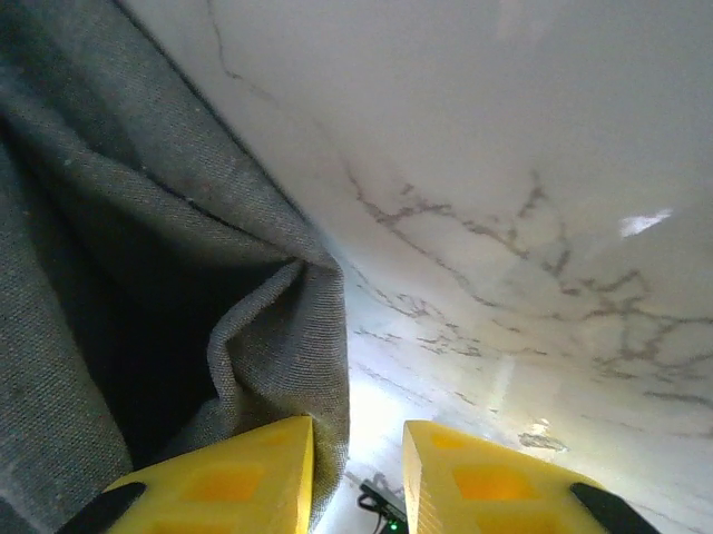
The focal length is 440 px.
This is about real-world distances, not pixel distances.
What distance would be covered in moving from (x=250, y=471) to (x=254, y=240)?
1.61 inches

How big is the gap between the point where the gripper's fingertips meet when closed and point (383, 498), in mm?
565

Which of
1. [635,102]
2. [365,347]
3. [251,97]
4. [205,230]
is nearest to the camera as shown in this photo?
[635,102]

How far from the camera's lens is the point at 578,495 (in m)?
0.06

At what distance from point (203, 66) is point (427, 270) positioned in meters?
0.05

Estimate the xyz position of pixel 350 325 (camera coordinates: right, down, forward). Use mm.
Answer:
(-2, 14, 114)

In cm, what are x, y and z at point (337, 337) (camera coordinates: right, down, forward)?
(-0.4, 1.3, 8.6)

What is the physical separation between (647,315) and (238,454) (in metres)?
0.06

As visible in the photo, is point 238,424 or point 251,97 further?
point 238,424

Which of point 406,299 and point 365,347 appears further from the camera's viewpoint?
point 365,347

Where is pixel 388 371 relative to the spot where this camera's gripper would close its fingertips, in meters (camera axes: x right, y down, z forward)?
(0.008, -0.008, 0.029)

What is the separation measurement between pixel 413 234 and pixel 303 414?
4.7 centimetres

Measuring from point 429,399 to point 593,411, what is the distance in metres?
0.06

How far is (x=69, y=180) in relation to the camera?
8.5 centimetres

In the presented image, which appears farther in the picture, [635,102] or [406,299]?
[406,299]

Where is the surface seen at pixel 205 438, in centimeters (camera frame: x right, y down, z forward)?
(-3.0, 3.3, 8.6)

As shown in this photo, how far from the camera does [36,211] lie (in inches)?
3.43

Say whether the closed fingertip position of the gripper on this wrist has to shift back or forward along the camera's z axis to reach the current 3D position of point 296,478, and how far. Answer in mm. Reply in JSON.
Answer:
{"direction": "back", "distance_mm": 25}

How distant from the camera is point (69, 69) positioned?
0.08 meters

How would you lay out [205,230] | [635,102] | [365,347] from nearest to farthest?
[635,102], [205,230], [365,347]

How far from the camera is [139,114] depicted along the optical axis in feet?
0.25

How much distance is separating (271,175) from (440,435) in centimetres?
5.7

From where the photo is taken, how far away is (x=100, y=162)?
8.2cm

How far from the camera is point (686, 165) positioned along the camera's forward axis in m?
0.03

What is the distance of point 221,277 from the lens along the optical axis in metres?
0.10

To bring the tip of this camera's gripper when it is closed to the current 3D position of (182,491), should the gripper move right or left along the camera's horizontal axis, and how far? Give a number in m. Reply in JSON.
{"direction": "left", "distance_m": 0.026}

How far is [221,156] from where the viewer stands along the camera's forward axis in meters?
0.08
